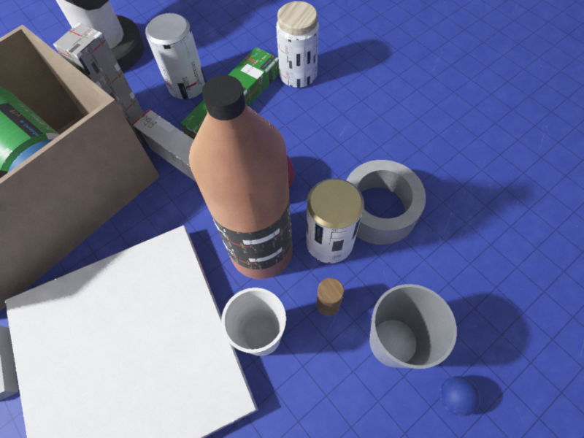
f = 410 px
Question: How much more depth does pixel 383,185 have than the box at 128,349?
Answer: 0.114 meters

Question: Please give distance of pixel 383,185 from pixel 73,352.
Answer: 0.467 meters

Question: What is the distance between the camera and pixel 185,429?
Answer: 0.458 meters

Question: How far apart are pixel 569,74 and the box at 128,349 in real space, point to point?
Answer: 0.815 meters

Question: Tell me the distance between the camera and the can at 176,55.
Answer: 0.617 meters

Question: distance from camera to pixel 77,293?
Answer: 0.530 meters

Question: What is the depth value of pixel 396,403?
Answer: 0.489 meters

